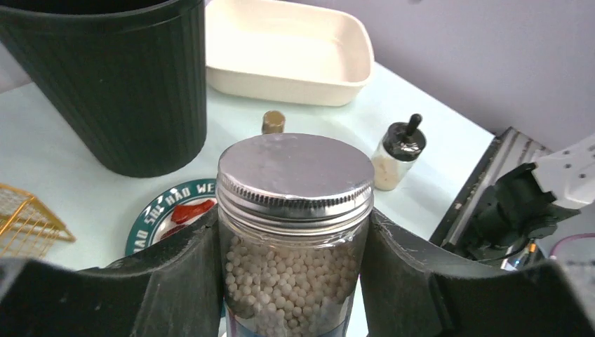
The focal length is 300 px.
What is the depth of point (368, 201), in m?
0.099
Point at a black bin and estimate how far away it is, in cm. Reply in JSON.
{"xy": [108, 53], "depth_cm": 28.0}
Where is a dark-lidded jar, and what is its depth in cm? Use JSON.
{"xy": [296, 177], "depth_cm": 9.6}
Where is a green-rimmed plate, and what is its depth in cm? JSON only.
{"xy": [186, 200], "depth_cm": 44.7}
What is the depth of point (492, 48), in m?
0.627
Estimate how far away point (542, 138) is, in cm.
66.0
